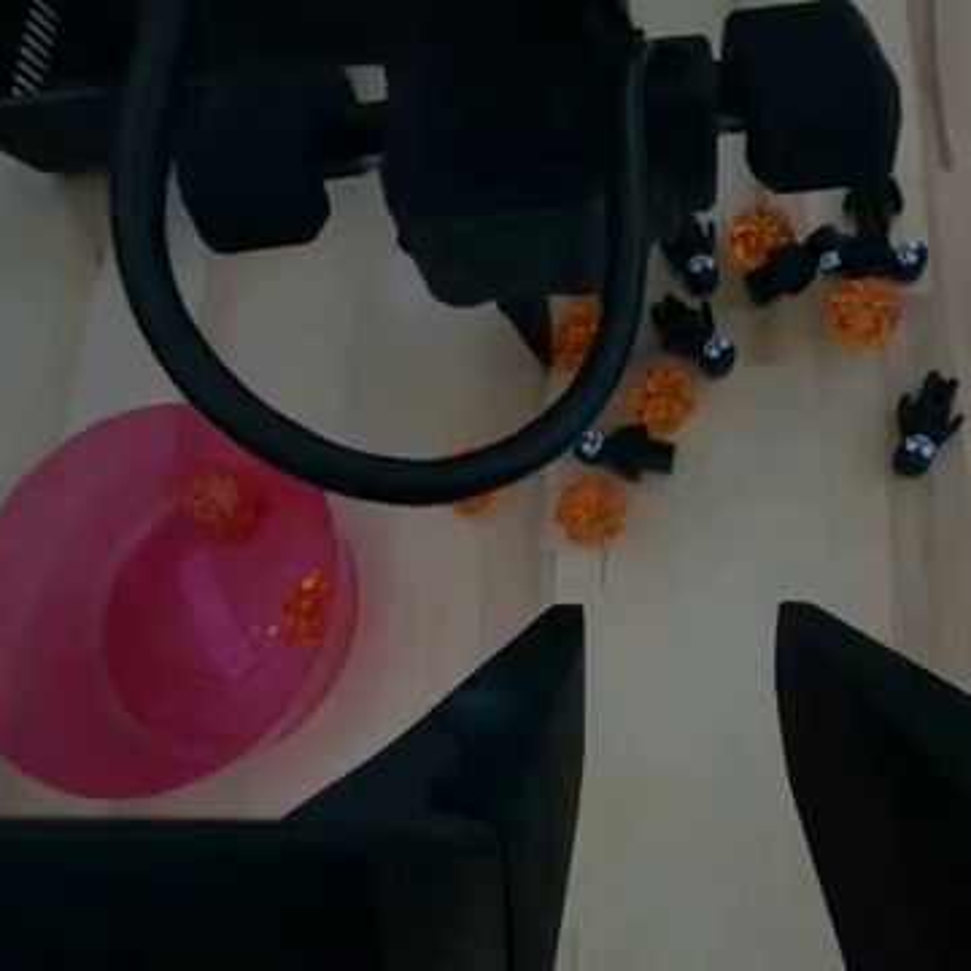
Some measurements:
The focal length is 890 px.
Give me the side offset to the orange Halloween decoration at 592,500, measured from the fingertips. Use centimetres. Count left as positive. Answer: 1.1
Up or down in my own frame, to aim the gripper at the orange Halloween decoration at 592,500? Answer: down
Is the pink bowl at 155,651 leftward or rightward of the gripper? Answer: left
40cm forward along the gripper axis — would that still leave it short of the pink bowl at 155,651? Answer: No
